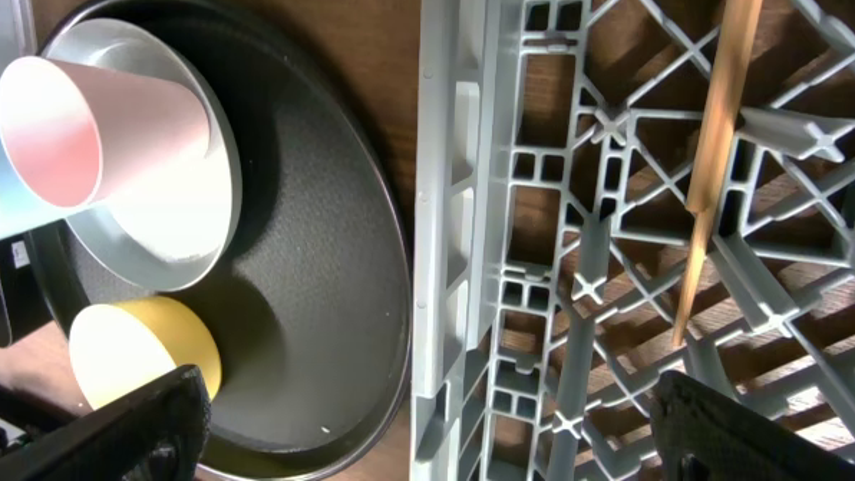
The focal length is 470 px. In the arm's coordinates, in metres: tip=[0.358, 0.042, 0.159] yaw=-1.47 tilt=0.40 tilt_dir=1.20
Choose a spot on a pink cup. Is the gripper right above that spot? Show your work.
Pink cup: pixel (98, 124)
Where the gripper would land: (540, 215)
Error right in the image ≈ -0.204 m
Error up in the image ≈ 0.046 m
Image right, in the arm's axes = (cos(yaw), sin(yaw)) = (cos(-1.47), sin(-1.47)) = (0.101, -0.995)
Image up, in the arm's axes = (-sin(yaw), cos(yaw)) = (0.995, 0.101)
Move = error right * image right + error up * image up = -0.204 * (0.101, -0.995) + 0.046 * (0.995, 0.101) = (0.025, 0.208) m
New position = tip + move = (0.358, 0.042) + (0.025, 0.208) = (0.383, 0.250) m
Length of the move = sqrt(0.025^2 + 0.208^2) = 0.209 m
Lined up (within 0.02 m)? 0.209 >= 0.02, so no
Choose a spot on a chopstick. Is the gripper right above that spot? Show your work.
Chopstick: pixel (736, 0)
Where the gripper would land: (540, 215)
Error right in the image ≈ 0.070 m
Error up in the image ≈ 0.094 m
Image right, in the arm's axes = (cos(yaw), sin(yaw)) = (cos(-1.47), sin(-1.47)) = (0.101, -0.995)
Image up, in the arm's axes = (-sin(yaw), cos(yaw)) = (0.995, 0.101)
Move = error right * image right + error up * image up = 0.070 * (0.101, -0.995) + 0.094 * (0.995, 0.101) = (0.101, -0.060) m
New position = tip + move = (0.358, 0.042) + (0.101, -0.060) = (0.459, -0.018) m
Length of the move = sqrt(0.101^2 + (-0.060)^2) = 0.117 m
Lined up (within 0.02 m)? 0.117 >= 0.02, so no
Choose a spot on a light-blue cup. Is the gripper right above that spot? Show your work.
Light-blue cup: pixel (12, 213)
Where the gripper would land: (540, 215)
Error right in the image ≈ -0.297 m
Error up in the image ≈ -0.007 m
Image right, in the arm's axes = (cos(yaw), sin(yaw)) = (cos(-1.47), sin(-1.47)) = (0.101, -0.995)
Image up, in the arm's axes = (-sin(yaw), cos(yaw)) = (0.995, 0.101)
Move = error right * image right + error up * image up = -0.297 * (0.101, -0.995) + (-0.007) * (0.995, 0.101) = (-0.037, 0.295) m
New position = tip + move = (0.358, 0.042) + (-0.037, 0.295) = (0.321, 0.337) m
Length of the move = sqrt((-0.037)^2 + 0.295^2) = 0.297 m
Lined up (within 0.02 m)? 0.297 >= 0.02, so no
